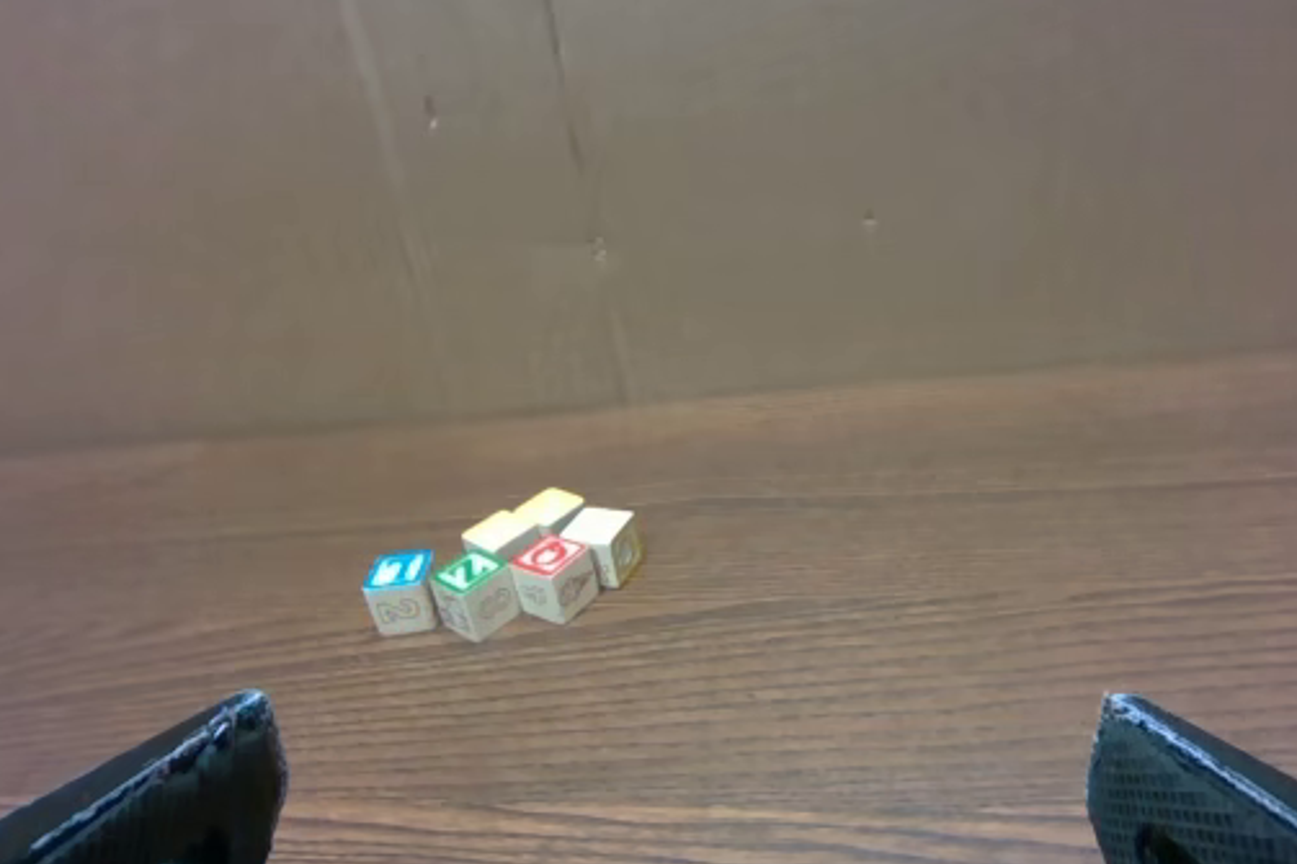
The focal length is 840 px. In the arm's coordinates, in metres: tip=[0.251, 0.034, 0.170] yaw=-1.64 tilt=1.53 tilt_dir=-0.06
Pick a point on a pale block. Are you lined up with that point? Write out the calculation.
Pale block: pixel (553, 568)
Spot straight below the gripper: below the picture
Error right in the picture ≈ -0.090 m
Error up in the picture ≈ 0.266 m
Picture right, in the arm's axes = (cos(yaw), sin(yaw)) = (cos(-1.64), sin(-1.64)) = (-0.069, -0.998)
Picture up, in the arm's axes = (-sin(yaw), cos(yaw)) = (0.998, -0.069)
Move = error right * picture right + error up * picture up = -0.090 * (-0.069, -0.998) + 0.266 * (0.998, -0.069) = (0.272, 0.071) m
Goal = tip + move = (0.251, 0.034) + (0.272, 0.071) = (0.523, 0.105) m
Distance to move = sqrt(0.272^2 + 0.071^2) = 0.281 m
Lined up (within 0.02 m)? 0.281 >= 0.02, so no
